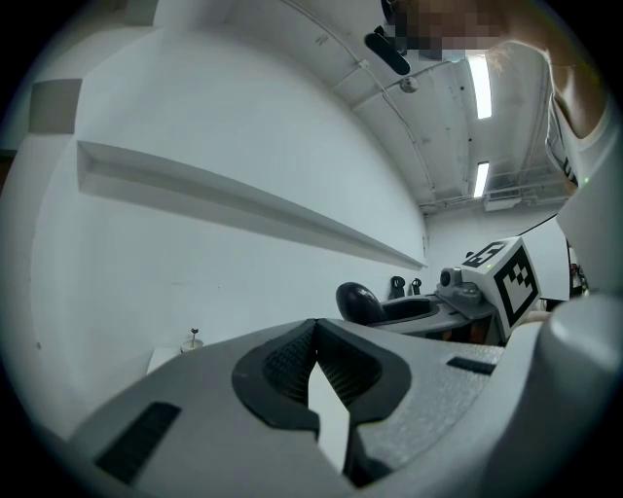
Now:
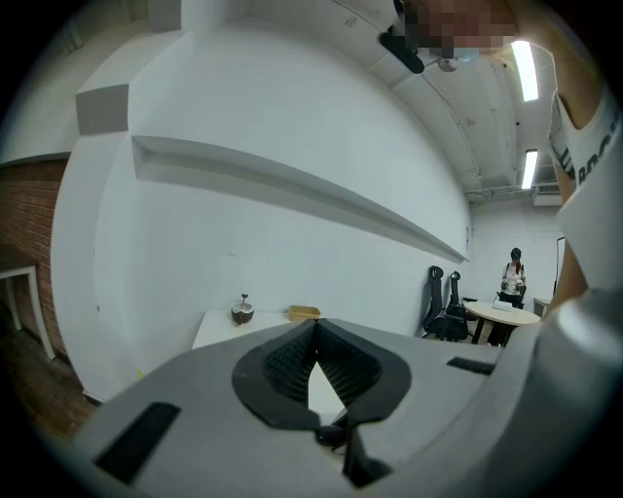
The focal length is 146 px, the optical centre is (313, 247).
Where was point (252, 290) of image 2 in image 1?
[202, 323]
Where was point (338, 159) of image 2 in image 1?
[294, 175]
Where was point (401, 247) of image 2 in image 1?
[362, 262]
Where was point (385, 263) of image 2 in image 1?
[348, 279]
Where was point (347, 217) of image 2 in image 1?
[305, 236]
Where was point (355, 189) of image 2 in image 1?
[313, 207]
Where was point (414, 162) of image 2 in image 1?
[371, 179]
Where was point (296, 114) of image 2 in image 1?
[252, 127]
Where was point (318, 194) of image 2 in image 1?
[274, 212]
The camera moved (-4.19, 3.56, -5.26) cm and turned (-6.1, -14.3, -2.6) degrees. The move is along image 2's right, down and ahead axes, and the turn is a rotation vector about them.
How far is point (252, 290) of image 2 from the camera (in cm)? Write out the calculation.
Match in image 1: (202, 323)
Lens distortion: too large to triangulate
Depth ≈ 74.2 cm
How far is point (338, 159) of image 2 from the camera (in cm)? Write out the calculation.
Match in image 1: (294, 175)
Lens distortion: too large to triangulate
Depth ≈ 80.3 cm
